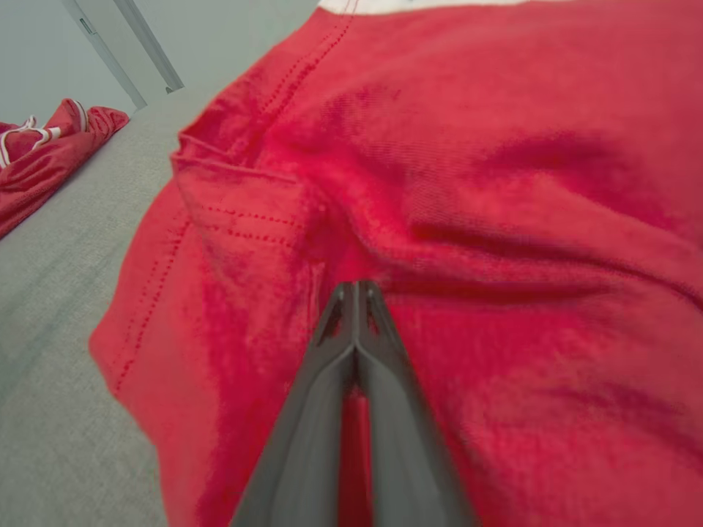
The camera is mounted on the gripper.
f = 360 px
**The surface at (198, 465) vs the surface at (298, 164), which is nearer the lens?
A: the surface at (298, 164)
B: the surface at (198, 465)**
B

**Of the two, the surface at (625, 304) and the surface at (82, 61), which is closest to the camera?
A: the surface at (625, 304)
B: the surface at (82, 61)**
A

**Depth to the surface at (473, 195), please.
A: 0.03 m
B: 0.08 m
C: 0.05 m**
B

